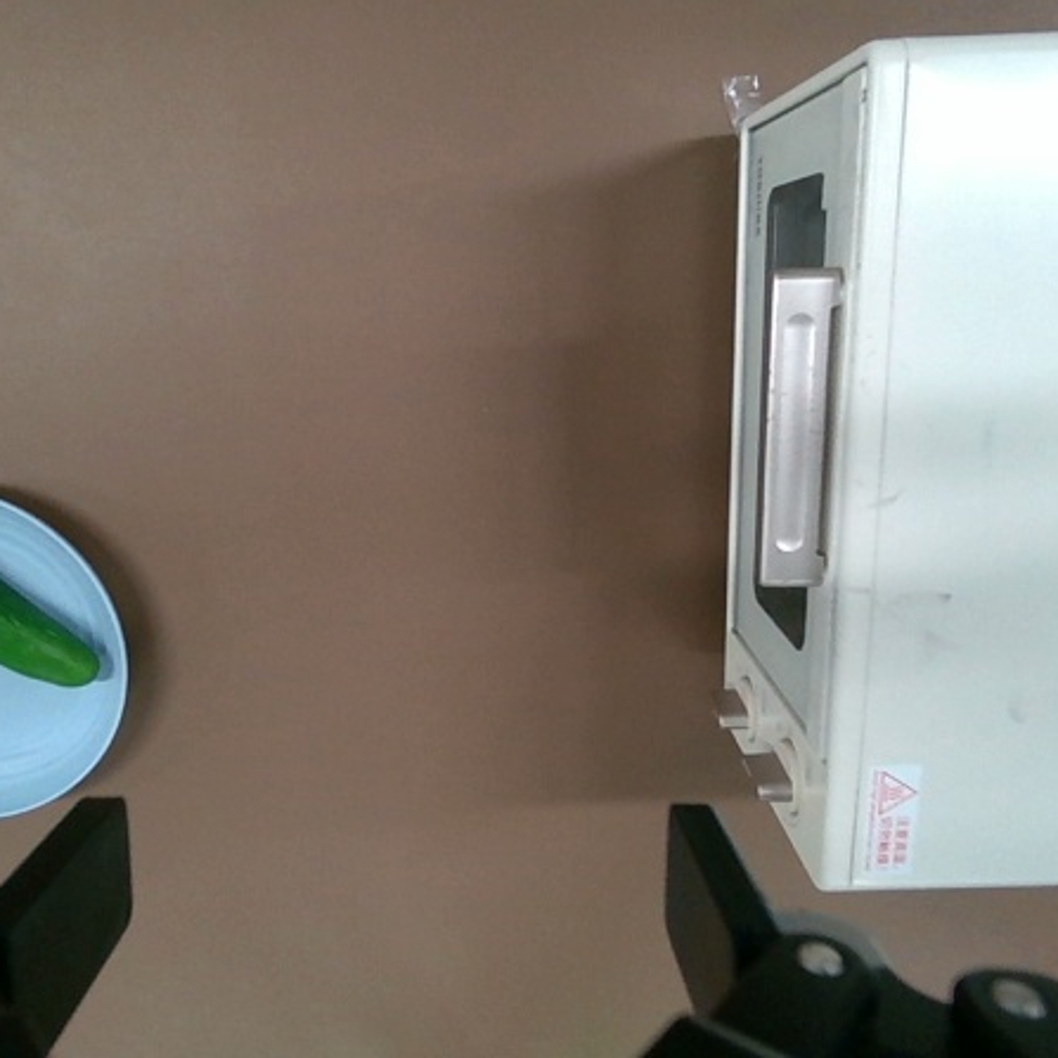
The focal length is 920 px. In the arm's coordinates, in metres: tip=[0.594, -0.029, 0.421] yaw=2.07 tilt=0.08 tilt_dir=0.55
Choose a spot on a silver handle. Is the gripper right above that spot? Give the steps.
Silver handle: at (805, 294)
Where the gripper would land: (456, 437)
Gap right in the picture ≈ 0.146 m
Gap up in the picture ≈ 0.083 m
Picture right, in the arm's axes = (cos(yaw), sin(yaw)) = (cos(2.07), sin(2.07)) = (-0.479, 0.878)
Picture up, in the arm's axes = (-sin(yaw), cos(yaw)) = (-0.878, -0.479)
Move = gap right × picture right + gap up × picture up = 0.146 × (-0.479, 0.878) + 0.083 × (-0.878, -0.479) = (-0.143, 0.088) m
Target = tip + move = (0.594, -0.029) + (-0.143, 0.088) = (0.451, 0.059) m
Length of the move = √((-0.143)² + 0.088²) = 0.168 m
Lined up (within 0.02 m)? 0.168 ≥ 0.02, so no
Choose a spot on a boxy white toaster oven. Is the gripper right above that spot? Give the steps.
Boxy white toaster oven: at (973, 654)
Where the gripper would land: (456, 437)
Gap right in the picture ≈ 0.220 m
Gap up in the picture ≈ -0.066 m
Picture right, in the arm's axes = (cos(yaw), sin(yaw)) = (cos(2.07), sin(2.07)) = (-0.479, 0.878)
Picture up, in the arm's axes = (-sin(yaw), cos(yaw)) = (-0.878, -0.479)
Move = gap right × picture right + gap up × picture up = 0.220 × (-0.479, 0.878) + (-0.066) × (-0.878, -0.479) = (-0.047, 0.225) m
Target = tip + move = (0.594, -0.029) + (-0.047, 0.225) = (0.547, 0.196) m
Length of the move = √((-0.047)² + 0.225²) = 0.230 m
Lined up (within 0.02 m)? 0.230 ≥ 0.02, so no
